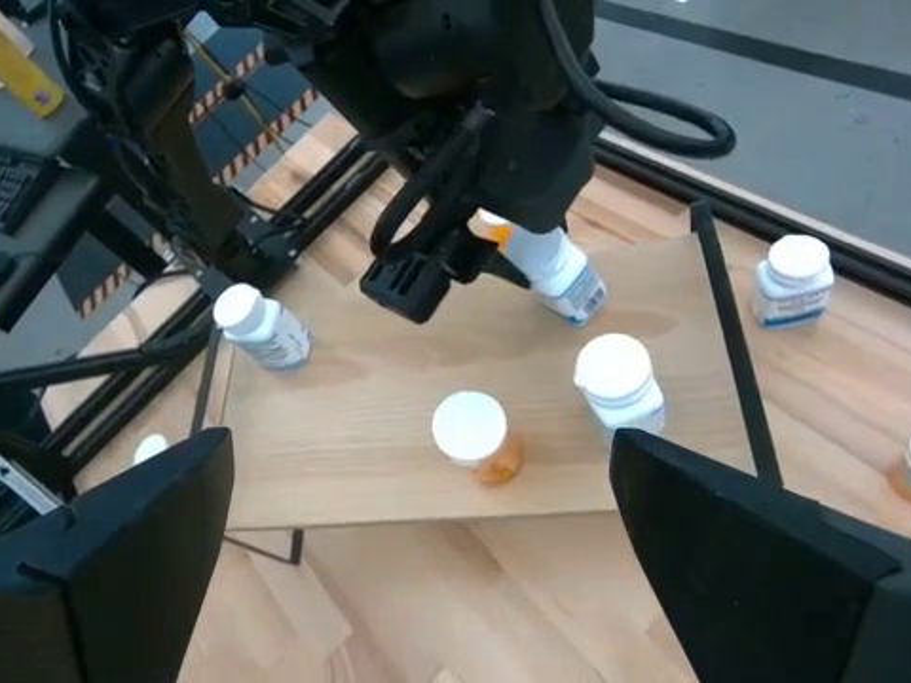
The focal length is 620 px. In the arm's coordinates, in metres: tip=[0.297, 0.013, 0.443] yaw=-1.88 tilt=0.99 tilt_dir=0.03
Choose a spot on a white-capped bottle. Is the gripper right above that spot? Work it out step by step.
White-capped bottle: at (547, 255)
Going straight down, the gripper lands at: (653, 653)
Gap right in the picture ~ 0.002 m
Gap up in the picture ~ 0.205 m
Picture right, in the arm's axes = (cos(yaw), sin(yaw)) = (cos(-1.88), sin(-1.88)) = (-0.304, -0.953)
Picture up, in the arm's axes = (-sin(yaw), cos(yaw)) = (0.953, -0.304)
Move = gap right * picture right + gap up * picture up = 0.002 * (-0.304, -0.953) + 0.205 * (0.953, -0.304) = (0.195, -0.064) m
New position = tip + move = (0.297, 0.013) + (0.195, -0.064) = (0.492, -0.051) m
Length of the move = sqrt(0.195**2 + (-0.064)**2) = 0.205 m
Lined up (within 0.02 m)? 0.205 >= 0.02, so no
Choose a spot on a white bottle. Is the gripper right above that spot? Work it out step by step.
White bottle: at (259, 325)
Going straight down, the gripper lands at: (653, 653)
Gap right in the picture ~ -0.226 m
Gap up in the picture ~ 0.225 m
Picture right, in the arm's axes = (cos(yaw), sin(yaw)) = (cos(-1.88), sin(-1.88)) = (-0.304, -0.953)
Picture up, in the arm's axes = (-sin(yaw), cos(yaw)) = (0.953, -0.304)
Move = gap right * picture right + gap up * picture up = -0.226 * (-0.304, -0.953) + 0.225 * (0.953, -0.304) = (0.283, 0.147) m
New position = tip + move = (0.297, 0.013) + (0.283, 0.147) = (0.580, 0.160) m
Length of the move = sqrt(0.283**2 + 0.147**2) = 0.319 m
Lined up (within 0.02 m)? 0.319 >= 0.02, so no
